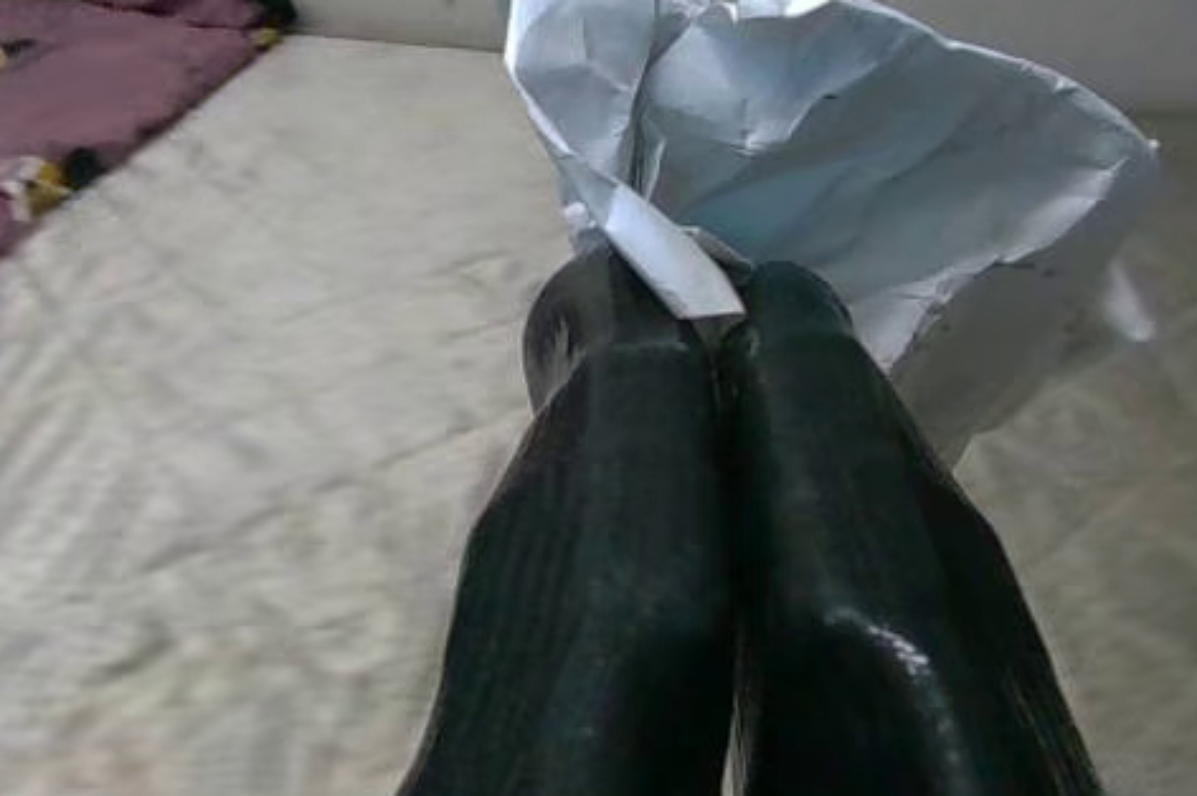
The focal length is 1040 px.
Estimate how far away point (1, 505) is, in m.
0.60
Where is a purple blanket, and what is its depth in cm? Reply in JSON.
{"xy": [46, 31], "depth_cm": 114.8}
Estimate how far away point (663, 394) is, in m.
0.07
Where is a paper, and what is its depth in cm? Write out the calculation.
Location: (769, 120)
Edge pixels: (506, 5), (1090, 311)
Size in the image = √((1090 - 506)² + (311 - 5)²) = 659 px
True size ≈ 7.4 cm
Distance from the camera = focal length × true size / size in the image = 1040 × 7.4 / 659 = 11.7 cm
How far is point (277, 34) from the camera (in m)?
1.25
